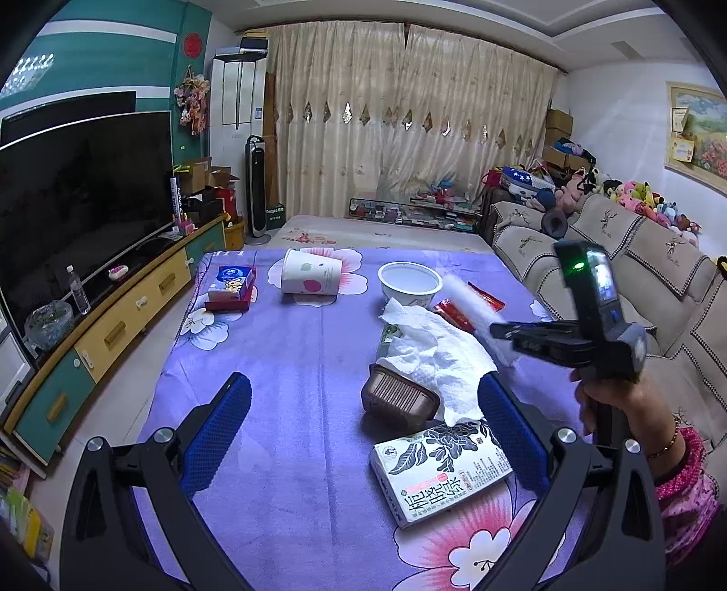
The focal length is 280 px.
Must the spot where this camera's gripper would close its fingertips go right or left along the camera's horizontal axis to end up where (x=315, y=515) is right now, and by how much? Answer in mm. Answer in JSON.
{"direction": "left", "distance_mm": 39}

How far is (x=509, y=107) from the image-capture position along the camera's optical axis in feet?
6.890

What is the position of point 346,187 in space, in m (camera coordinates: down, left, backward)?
(-1.193, 0.166, -2.803)

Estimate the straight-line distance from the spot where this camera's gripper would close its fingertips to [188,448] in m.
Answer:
0.086

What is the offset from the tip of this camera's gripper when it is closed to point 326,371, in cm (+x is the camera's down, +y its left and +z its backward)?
(4.9, 4.1, -19.1)

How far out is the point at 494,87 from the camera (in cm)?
201.0

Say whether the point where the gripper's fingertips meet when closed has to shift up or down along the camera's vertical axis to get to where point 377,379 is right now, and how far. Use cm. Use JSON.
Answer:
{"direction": "down", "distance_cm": 3.5}

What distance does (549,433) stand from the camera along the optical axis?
0.066m

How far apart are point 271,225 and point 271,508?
8.757ft

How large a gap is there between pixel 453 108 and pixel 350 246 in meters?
1.868

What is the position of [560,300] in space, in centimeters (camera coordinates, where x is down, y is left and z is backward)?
(0.2, -103.5, -119.7)

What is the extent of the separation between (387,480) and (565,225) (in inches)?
97.26

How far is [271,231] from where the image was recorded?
253.1cm

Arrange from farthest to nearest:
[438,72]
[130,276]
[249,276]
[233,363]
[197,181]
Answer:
[438,72] > [197,181] > [130,276] > [249,276] > [233,363]

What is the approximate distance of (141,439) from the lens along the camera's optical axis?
0.200 m

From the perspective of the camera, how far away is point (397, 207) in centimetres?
264.2

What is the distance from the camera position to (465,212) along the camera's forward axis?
251.7cm

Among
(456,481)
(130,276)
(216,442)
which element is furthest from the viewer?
(130,276)

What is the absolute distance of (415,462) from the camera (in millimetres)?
201

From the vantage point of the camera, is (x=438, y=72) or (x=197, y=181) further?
(x=438, y=72)

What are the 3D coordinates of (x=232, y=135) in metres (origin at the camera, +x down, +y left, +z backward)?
(-1.489, 1.176, -2.019)

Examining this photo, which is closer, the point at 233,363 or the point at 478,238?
the point at 233,363

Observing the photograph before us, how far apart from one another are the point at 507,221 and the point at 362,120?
5.675 feet

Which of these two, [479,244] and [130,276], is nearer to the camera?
[130,276]

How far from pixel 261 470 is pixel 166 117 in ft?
7.165

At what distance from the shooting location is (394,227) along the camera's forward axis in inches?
95.88

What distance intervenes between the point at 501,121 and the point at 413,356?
3.076m
